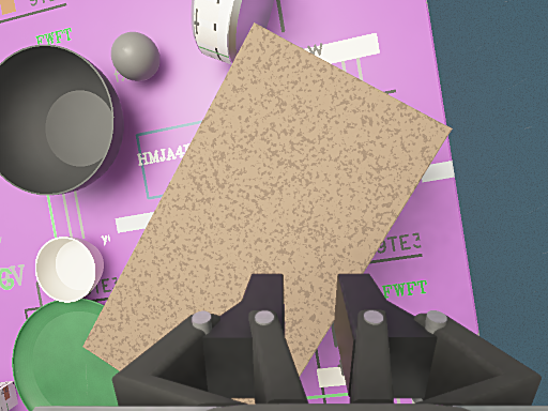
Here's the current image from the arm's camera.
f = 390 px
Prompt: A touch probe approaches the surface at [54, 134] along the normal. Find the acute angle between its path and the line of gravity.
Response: 0 degrees

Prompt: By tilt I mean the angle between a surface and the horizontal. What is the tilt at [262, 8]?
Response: 90 degrees

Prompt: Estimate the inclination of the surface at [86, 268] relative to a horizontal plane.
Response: 0 degrees

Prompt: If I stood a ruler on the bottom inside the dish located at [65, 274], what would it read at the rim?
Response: 1.9cm

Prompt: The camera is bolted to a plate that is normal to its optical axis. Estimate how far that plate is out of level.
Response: 9 degrees

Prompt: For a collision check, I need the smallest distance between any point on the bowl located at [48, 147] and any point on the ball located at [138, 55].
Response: 1.1cm

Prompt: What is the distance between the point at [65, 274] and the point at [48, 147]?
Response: 12.0cm

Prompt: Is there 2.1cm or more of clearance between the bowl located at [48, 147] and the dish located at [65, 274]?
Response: yes

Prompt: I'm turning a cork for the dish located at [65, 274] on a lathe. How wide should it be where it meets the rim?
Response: 5.6cm

